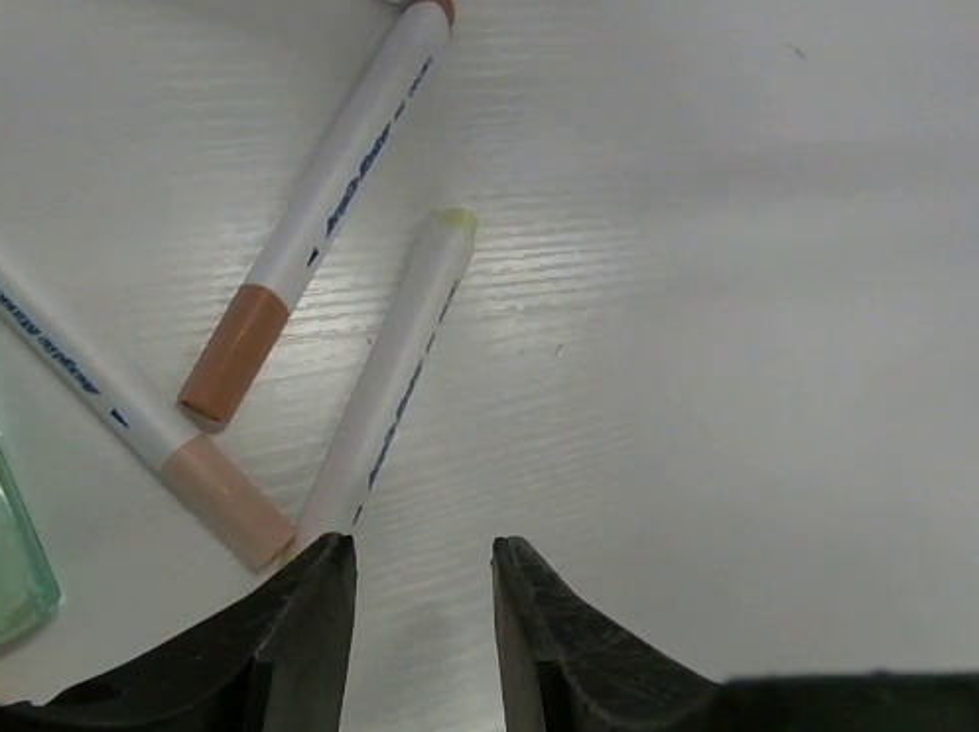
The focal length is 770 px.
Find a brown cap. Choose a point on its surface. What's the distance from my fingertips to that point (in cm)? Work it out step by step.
Where the fingertips would meet: at (420, 549), depth ≈ 14.9 cm
Brown cap: at (245, 335), depth ≈ 16.9 cm
Forward = object depth - fingertip depth = 16.9 - 14.9 = 2.0 cm
Right of the fingertips ≈ -3.9 cm
Down from the fingertips ≈ -4.5 cm
Straight-line distance = sqrt(forward^2 + right^2 + down^2) = sqrt(2.0^2 + (-3.9)^2 + (-4.5)^2) = 6.3 cm
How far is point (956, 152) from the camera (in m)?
0.255
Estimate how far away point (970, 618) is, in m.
0.235
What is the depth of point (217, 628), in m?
0.096
